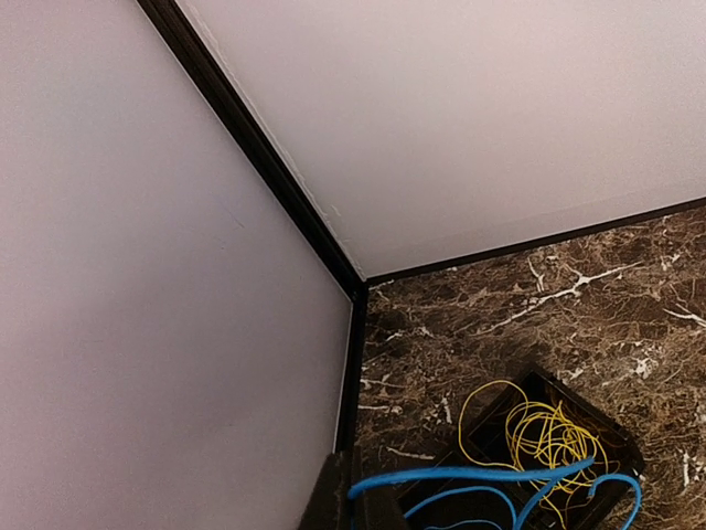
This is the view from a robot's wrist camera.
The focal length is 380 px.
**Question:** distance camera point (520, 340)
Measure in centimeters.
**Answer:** 47.4

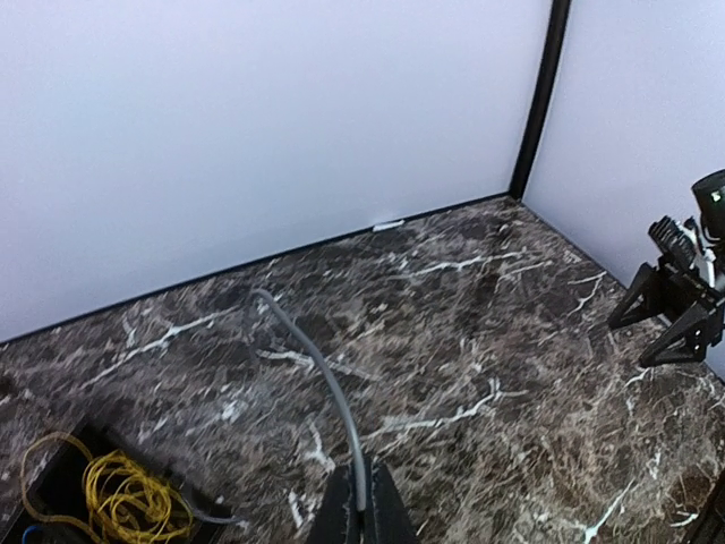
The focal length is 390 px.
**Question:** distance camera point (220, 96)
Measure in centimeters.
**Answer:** 46.6

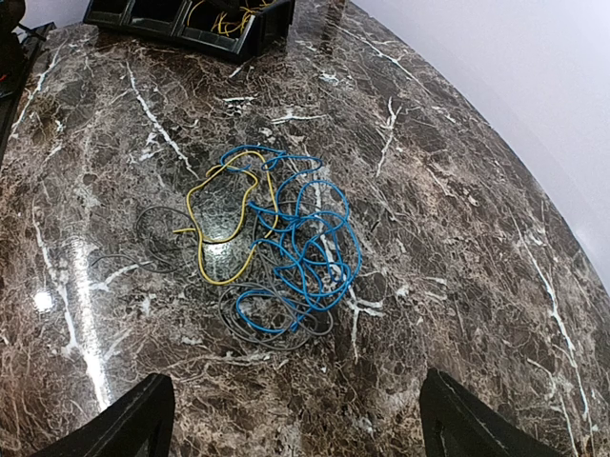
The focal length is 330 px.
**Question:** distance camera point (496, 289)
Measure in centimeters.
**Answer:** 29.1

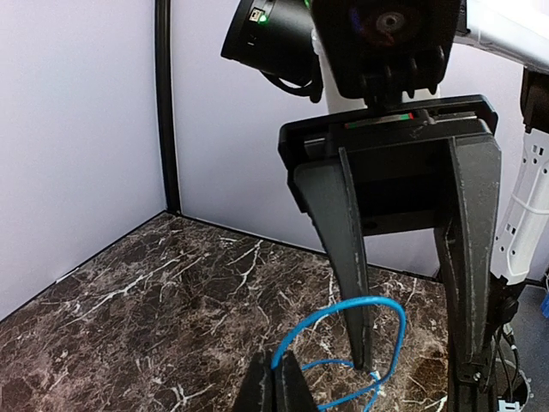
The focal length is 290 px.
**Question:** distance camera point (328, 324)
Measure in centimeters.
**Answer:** 43.6

